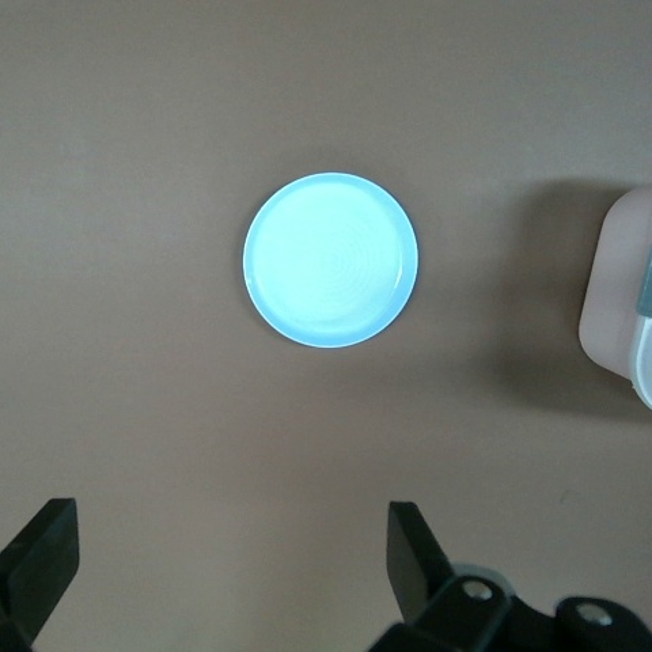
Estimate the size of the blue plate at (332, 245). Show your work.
Physical size ≈ 18.6 cm
Edge pixels: (330, 173), (330, 347)
Size in the image = 347 - 173 = 174 px
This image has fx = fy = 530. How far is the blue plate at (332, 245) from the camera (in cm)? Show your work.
Distance = focal length × physical size / size in the image = 530 × 18.6 / 174 = 56.7 cm
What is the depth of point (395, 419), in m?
0.61
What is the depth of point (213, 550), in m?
0.64
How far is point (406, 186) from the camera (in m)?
0.57
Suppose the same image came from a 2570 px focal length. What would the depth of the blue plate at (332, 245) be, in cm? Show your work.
Distance = focal length × physical size / size in the image = 2570 × 18.6 / 174 = 274.7 cm
